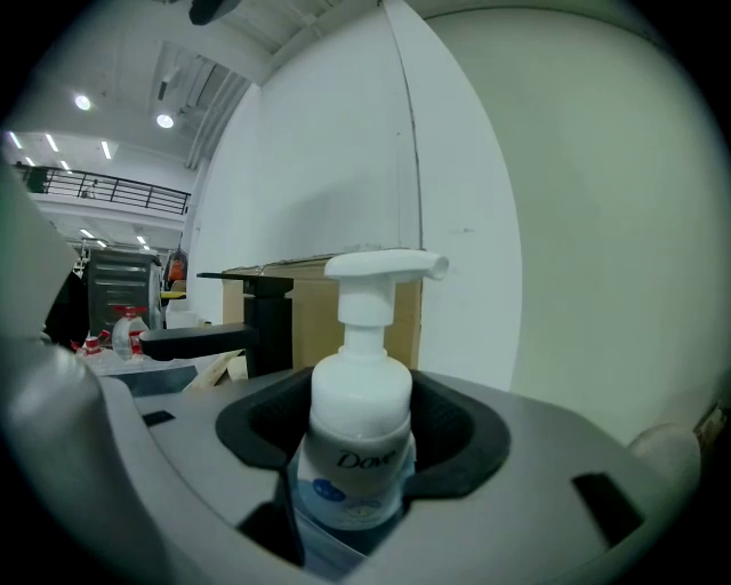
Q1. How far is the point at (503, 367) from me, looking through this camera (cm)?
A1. 11.8 cm

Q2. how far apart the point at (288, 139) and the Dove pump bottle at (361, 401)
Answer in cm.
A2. 62.2 cm

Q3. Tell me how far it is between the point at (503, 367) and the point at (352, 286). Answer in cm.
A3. 15.2 cm

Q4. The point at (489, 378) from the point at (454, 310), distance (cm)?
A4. 7.1 cm

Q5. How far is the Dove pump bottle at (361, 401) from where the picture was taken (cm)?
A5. 6.2 cm

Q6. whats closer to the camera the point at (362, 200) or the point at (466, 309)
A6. the point at (466, 309)

